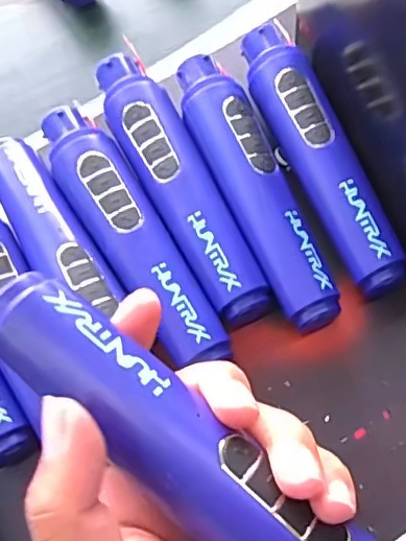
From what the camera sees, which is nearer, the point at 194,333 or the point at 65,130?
the point at 194,333

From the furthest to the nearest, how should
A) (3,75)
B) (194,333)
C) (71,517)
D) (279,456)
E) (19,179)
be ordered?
(3,75) → (19,179) → (194,333) → (279,456) → (71,517)

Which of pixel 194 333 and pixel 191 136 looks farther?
pixel 191 136

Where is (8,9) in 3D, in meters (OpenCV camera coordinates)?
(-0.132, -0.179, 0.459)

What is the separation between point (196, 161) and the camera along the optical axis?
353mm

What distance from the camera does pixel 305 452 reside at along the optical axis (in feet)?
0.60

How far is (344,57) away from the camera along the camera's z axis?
1.148 ft

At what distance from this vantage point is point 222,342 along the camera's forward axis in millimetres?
313

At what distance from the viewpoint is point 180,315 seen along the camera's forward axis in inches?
12.28

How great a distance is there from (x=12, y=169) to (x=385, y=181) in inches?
8.15

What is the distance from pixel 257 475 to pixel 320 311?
0.15 m

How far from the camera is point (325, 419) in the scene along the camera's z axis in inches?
12.42

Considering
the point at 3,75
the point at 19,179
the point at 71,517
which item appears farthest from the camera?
the point at 3,75

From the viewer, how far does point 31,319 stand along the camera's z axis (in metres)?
0.20

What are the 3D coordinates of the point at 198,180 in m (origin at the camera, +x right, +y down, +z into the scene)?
(-0.001, -0.050, 0.349)

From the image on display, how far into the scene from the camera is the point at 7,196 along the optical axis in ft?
1.17

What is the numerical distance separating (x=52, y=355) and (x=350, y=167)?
205mm

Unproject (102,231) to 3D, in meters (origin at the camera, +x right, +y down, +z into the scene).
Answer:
(-0.053, -0.020, 0.339)

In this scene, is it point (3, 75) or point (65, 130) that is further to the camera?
point (3, 75)

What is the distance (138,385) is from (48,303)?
0.04 meters

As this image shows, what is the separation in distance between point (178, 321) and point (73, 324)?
0.12 meters

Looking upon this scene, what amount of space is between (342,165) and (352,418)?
13.9 centimetres

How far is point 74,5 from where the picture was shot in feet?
1.46
